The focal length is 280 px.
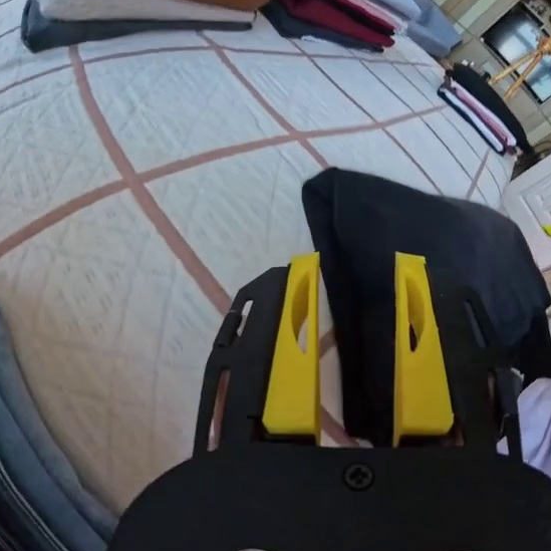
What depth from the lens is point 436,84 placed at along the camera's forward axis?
68.8cm

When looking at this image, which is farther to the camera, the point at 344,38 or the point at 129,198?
the point at 344,38

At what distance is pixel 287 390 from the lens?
0.072m

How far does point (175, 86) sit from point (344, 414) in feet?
1.183

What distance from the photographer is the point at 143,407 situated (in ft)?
0.506

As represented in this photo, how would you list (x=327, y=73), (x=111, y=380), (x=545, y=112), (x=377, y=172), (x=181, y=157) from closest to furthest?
(x=111, y=380) → (x=181, y=157) → (x=377, y=172) → (x=327, y=73) → (x=545, y=112)

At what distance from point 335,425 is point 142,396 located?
0.135 metres

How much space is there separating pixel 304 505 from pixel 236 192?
0.762ft

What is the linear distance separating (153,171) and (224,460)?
229mm

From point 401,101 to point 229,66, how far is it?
380 millimetres

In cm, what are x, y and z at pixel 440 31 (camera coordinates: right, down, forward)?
(168.3, -281.0, 206.1)

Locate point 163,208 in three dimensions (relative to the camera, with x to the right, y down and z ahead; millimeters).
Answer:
(-89, -50, 212)

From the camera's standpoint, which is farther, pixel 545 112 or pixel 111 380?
pixel 545 112

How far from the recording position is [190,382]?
0.169m

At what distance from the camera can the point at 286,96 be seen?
329 mm

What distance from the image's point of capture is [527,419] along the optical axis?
0.239 meters

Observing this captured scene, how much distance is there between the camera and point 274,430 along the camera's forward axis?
0.215 feet

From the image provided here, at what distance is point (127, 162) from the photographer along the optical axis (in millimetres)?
217

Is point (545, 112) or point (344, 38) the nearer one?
point (344, 38)

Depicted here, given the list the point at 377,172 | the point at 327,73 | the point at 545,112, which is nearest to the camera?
the point at 377,172

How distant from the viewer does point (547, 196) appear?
4.952 ft

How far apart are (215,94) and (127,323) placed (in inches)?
10.17

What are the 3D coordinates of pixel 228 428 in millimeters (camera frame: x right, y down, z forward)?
(-14, 39, 67)
